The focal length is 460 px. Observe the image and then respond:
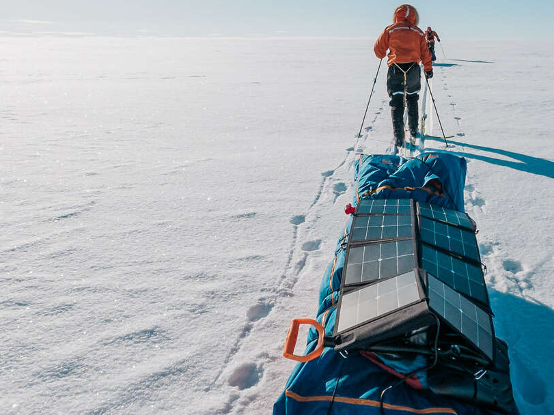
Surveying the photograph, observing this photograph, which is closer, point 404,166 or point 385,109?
point 404,166

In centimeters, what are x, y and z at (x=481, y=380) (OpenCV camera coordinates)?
(73, 62, 148)

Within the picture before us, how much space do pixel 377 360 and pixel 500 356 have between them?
1.67 ft

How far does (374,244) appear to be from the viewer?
7.28 ft

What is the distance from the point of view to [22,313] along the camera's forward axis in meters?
3.23

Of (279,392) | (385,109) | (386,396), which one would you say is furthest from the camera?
(385,109)

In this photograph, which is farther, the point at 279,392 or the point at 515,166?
the point at 515,166

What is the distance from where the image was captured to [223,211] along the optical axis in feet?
15.2

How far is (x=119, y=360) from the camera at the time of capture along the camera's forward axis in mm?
2686

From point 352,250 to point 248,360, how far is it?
855 mm

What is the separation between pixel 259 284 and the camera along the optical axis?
3259mm

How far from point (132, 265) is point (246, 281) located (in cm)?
89

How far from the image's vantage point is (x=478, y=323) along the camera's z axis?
5.43 feet

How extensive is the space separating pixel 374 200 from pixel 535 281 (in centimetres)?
133

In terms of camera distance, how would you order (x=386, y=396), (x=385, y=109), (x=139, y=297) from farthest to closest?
(x=385, y=109) > (x=139, y=297) > (x=386, y=396)

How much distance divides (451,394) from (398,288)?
0.46 metres

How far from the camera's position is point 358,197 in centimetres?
300

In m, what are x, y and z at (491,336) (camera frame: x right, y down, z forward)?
(0.84, 0.50, 1.63)

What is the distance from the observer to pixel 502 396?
1445 millimetres

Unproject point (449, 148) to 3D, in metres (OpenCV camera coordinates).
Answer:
(2.53, -0.87, 6.39)

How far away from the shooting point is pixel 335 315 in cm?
182

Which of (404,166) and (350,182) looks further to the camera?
(350,182)

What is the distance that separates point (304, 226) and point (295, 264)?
72 centimetres
